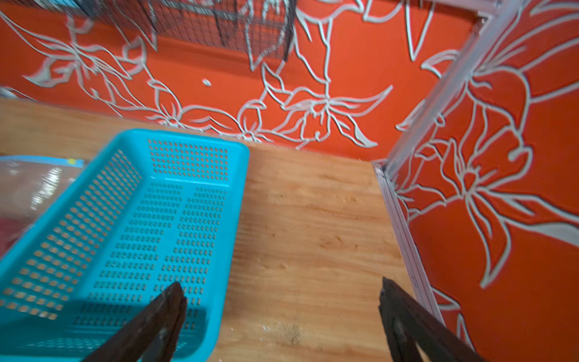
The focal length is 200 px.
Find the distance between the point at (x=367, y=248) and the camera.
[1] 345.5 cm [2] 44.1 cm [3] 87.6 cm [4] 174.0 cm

2

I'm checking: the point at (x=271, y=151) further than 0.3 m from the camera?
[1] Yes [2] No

1

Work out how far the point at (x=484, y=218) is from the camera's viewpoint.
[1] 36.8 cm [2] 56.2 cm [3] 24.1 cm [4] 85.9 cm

1

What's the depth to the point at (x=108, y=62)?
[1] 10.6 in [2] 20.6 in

2

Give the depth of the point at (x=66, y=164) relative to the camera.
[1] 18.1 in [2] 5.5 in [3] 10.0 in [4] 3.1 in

1

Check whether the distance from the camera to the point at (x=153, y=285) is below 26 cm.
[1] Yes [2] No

2

